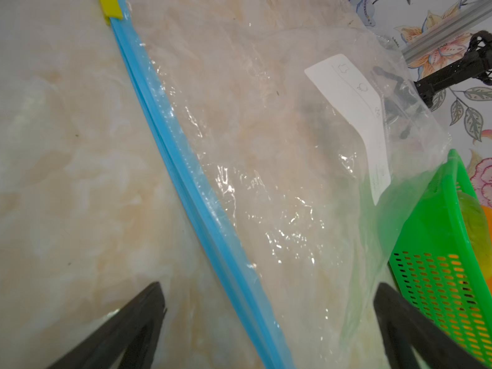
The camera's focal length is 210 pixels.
Quick sanity check: is the green basket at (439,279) closer than 0.4 m to the end effector tips? (yes/no) -> yes
